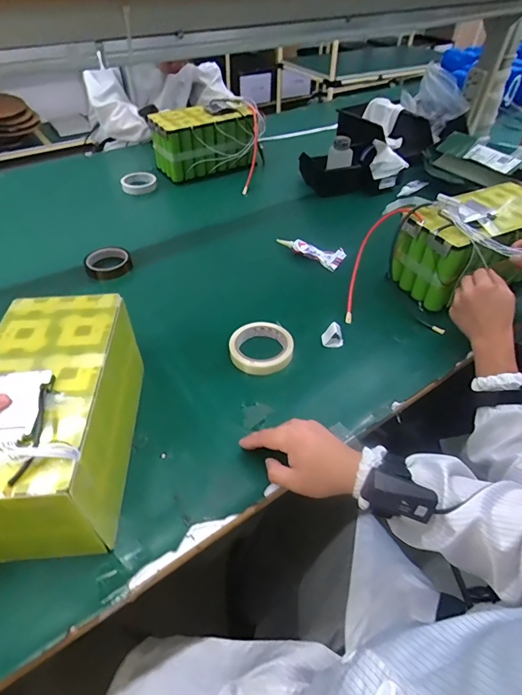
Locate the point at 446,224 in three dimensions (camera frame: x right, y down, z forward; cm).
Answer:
(30.6, -20.3, 66.3)

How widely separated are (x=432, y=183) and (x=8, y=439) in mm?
1109

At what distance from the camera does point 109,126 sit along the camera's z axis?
1.23 meters

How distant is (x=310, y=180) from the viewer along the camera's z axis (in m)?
1.03

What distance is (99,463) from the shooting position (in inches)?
16.30

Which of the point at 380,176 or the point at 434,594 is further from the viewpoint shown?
the point at 380,176

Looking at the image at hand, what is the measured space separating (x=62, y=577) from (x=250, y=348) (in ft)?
1.33

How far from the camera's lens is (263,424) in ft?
1.86

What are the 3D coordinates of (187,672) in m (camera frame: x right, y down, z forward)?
(-0.093, 0.410, 0.505)

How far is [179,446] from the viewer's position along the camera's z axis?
1.764 feet

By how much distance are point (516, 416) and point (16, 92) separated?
112.46 inches

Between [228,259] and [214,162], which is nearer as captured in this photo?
[228,259]

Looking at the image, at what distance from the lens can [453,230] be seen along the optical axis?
64.2 centimetres

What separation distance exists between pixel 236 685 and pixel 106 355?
41.3cm

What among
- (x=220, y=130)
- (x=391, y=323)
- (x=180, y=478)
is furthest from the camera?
(x=220, y=130)

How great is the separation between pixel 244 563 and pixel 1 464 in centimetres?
70.2

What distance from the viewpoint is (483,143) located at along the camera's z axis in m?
0.94

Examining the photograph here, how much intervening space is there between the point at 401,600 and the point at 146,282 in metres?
0.69

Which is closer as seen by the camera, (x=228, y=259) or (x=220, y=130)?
(x=228, y=259)

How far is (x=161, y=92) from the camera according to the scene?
1.28 metres

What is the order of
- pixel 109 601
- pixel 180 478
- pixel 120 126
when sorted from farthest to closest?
1. pixel 120 126
2. pixel 180 478
3. pixel 109 601

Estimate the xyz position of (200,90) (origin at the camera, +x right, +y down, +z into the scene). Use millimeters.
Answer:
(-202, -852, 1330)

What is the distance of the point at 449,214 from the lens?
0.67 metres
